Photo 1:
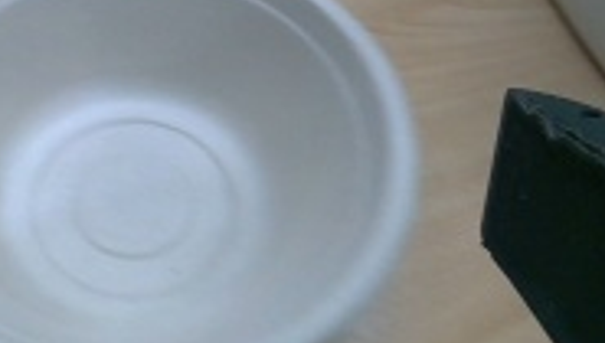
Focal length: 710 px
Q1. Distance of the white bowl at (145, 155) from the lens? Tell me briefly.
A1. Somewhere near 0.209 m.

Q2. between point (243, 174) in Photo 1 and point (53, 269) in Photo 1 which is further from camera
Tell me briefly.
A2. Point (243, 174) in Photo 1.

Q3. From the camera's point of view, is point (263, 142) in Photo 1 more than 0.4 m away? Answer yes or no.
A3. no

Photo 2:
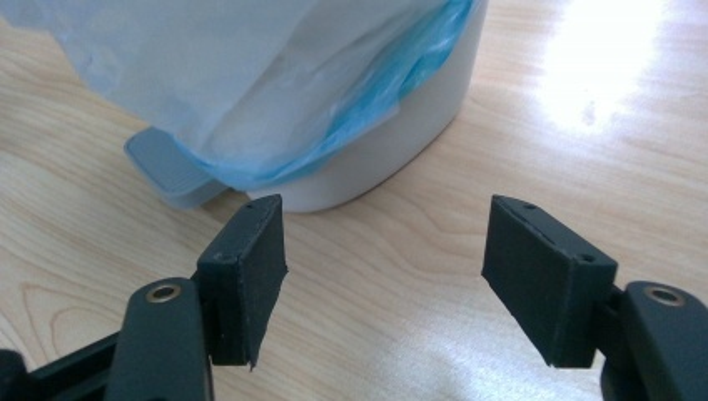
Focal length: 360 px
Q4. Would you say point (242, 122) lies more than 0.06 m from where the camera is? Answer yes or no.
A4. yes

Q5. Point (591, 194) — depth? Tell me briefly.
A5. 0.188 m from the camera.

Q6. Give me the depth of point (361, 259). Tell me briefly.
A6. Roughly 0.176 m.

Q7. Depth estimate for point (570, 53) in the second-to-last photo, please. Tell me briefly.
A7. Looks like 0.266 m.

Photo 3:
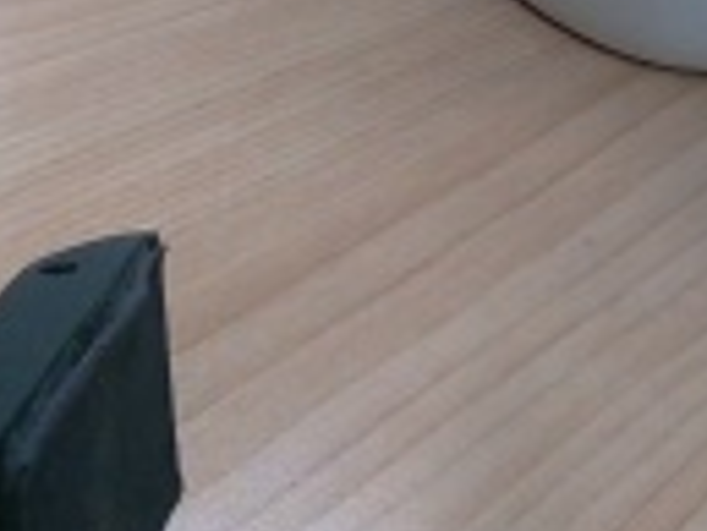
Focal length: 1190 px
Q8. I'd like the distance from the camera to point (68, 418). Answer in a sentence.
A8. The camera is 0.083 m from point (68, 418).

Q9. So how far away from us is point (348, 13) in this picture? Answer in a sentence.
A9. That's 0.258 m.

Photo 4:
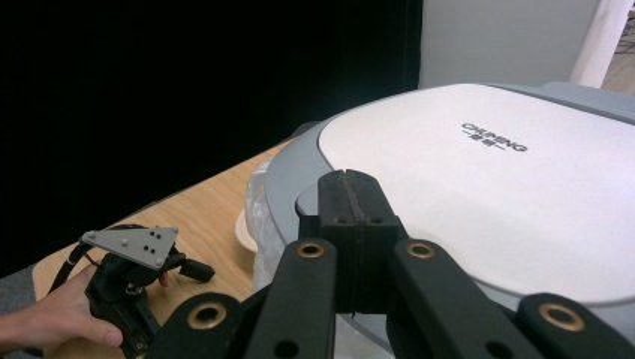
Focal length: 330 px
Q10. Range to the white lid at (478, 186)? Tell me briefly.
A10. Roughly 0.137 m.

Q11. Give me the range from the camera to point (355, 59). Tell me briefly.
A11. Depth: 1.570 m.

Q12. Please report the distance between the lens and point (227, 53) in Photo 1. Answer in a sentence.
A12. I'd estimate 0.210 m.

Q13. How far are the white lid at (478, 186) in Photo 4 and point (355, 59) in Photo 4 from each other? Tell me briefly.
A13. Around 1.552 m.

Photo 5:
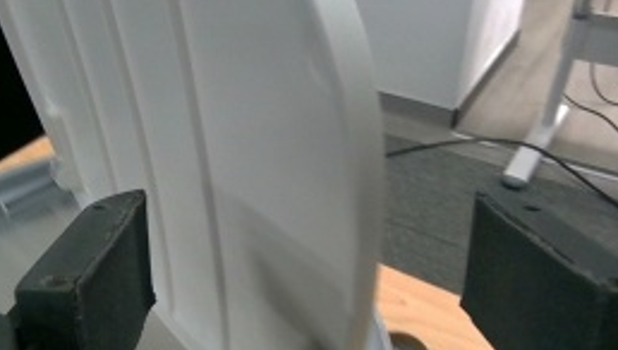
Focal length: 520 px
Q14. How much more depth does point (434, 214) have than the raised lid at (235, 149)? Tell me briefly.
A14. 1.357 m farther.

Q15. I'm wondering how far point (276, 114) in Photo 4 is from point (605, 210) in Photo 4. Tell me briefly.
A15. approx 1.463 m

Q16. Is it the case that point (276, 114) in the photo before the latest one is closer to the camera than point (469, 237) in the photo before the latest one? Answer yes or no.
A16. no

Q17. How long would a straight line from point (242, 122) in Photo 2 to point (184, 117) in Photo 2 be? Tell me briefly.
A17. About 0.024 m, straight-line.

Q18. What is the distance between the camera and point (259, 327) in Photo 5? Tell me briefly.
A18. Roughly 0.135 m.

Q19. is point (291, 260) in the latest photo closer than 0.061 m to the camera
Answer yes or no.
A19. no

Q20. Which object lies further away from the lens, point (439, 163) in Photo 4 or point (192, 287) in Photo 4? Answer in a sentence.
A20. Point (192, 287) in Photo 4 is the more distant one.

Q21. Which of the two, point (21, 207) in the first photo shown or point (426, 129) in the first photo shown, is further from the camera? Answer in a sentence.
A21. That would be point (426, 129) in the first photo shown.

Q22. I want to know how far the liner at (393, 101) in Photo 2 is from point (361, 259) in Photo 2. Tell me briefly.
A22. Straight line: 0.077 m.

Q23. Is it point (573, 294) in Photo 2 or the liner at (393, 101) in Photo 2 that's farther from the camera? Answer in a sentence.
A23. It would be the liner at (393, 101) in Photo 2.

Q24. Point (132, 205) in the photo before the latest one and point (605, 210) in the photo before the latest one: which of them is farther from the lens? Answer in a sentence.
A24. Point (132, 205) in the photo before the latest one, it's more distant.

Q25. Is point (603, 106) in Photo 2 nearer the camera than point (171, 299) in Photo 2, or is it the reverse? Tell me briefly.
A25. Should be point (171, 299) in Photo 2.

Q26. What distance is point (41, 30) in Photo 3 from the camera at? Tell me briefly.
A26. Close to 0.245 m.

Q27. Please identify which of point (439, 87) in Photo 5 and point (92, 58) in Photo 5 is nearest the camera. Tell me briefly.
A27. Closer: point (92, 58) in Photo 5

